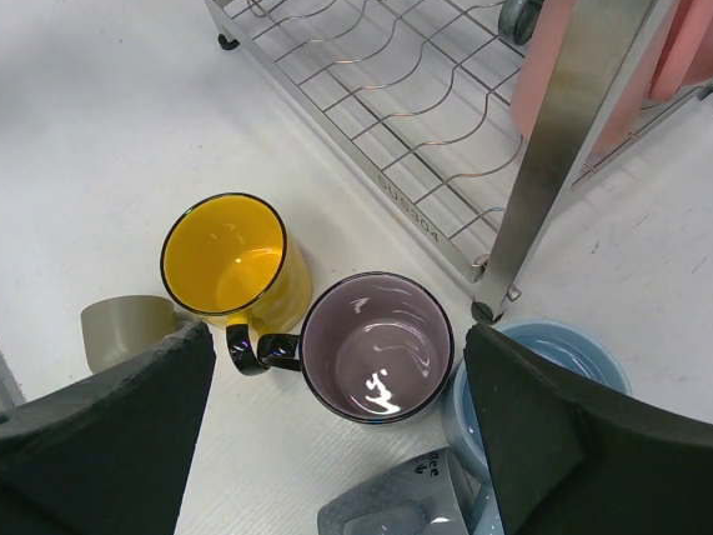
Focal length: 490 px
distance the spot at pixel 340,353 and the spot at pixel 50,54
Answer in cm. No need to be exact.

Estimated: 50 cm.

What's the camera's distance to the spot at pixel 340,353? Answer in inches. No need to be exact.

It's 14 in away.

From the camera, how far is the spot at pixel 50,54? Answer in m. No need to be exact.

Its depth is about 0.55 m.

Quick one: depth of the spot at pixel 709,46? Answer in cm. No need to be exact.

29 cm, roughly.

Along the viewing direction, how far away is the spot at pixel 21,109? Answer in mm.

Estimated at 525 mm.

